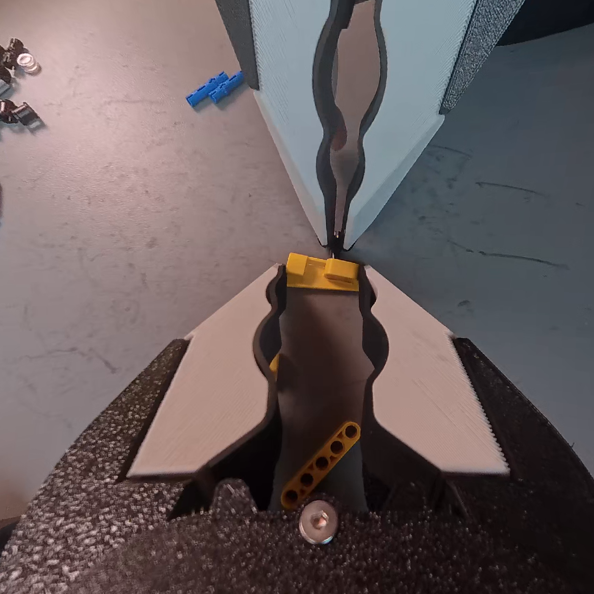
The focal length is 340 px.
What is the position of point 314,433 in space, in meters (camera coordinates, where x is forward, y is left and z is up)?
(0.138, -0.008, -0.056)

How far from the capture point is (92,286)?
158 millimetres

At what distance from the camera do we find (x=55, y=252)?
163 millimetres

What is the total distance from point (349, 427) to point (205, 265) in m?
0.094

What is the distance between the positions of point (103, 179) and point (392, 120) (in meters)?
0.137

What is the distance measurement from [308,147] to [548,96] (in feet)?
0.504

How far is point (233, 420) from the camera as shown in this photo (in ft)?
0.239

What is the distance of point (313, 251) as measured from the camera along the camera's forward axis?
6.25 inches

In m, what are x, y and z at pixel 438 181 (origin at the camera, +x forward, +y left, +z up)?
(0.165, -0.071, 0.058)

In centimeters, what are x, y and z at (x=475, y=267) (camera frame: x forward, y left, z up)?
(15.3, -8.4, 1.4)

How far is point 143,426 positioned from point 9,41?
229 mm

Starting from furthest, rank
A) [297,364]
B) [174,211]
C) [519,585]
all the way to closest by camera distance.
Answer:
[174,211] > [297,364] > [519,585]

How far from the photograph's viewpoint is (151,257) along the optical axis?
0.528 feet

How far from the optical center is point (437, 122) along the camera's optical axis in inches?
4.18

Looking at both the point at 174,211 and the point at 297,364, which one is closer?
the point at 297,364

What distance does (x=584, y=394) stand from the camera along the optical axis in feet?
0.445

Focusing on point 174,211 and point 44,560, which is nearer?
point 44,560

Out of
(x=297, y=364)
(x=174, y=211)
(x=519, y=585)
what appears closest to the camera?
(x=519, y=585)

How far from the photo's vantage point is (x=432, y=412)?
0.234 ft

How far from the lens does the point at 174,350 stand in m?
0.094

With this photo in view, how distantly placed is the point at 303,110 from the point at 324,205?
33 mm

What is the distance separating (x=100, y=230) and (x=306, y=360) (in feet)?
0.364

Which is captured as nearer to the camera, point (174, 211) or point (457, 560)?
point (457, 560)
